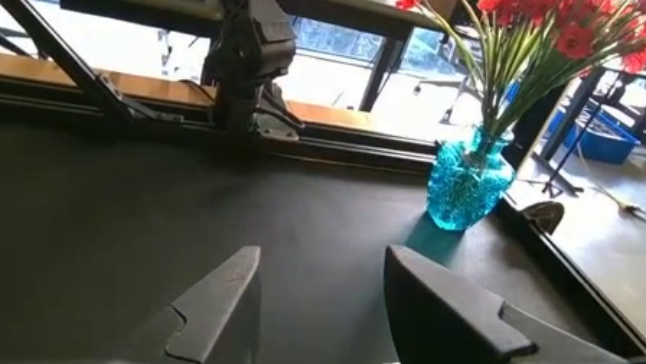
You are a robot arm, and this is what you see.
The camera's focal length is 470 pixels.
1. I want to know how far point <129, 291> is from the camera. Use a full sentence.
Point <129, 291> has a depth from the camera of 14.0 inches.
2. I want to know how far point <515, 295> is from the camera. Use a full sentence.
Point <515, 295> has a depth from the camera of 19.9 inches.
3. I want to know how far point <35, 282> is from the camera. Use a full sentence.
Point <35, 282> has a depth from the camera of 13.2 inches.
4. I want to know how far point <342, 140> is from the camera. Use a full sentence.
Point <342, 140> has a depth from the camera of 26.7 inches.
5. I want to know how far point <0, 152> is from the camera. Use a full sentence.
Point <0, 152> has a depth from the camera of 17.7 inches.
